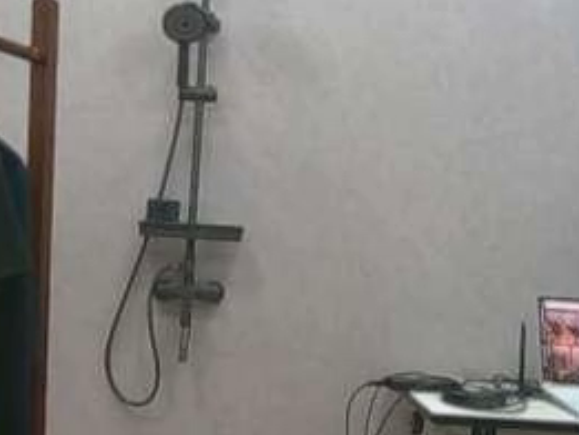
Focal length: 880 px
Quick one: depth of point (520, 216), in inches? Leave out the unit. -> 97.8
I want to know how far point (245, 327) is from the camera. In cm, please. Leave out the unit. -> 241.9
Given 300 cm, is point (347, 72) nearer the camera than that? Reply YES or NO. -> YES
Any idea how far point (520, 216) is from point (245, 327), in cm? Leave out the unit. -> 80.4
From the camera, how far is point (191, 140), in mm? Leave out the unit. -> 2420
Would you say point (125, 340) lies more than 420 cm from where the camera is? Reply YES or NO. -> NO
